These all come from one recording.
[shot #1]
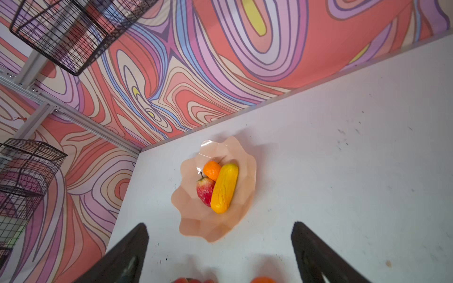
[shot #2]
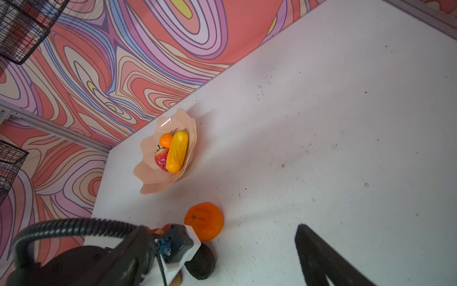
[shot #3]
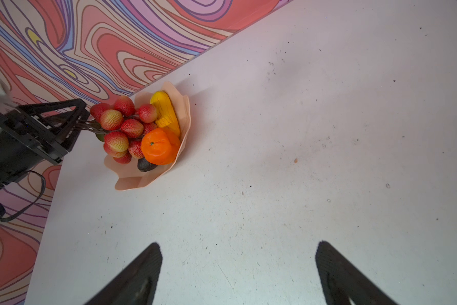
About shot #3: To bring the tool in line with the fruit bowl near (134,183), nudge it left.
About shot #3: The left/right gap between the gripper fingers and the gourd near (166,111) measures 17 centimetres to the left.
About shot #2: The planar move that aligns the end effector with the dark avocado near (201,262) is 3 centimetres to the left and 23 centimetres down.
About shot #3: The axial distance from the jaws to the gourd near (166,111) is 36 centimetres.
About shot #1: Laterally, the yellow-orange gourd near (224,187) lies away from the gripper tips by 2 centimetres to the right.
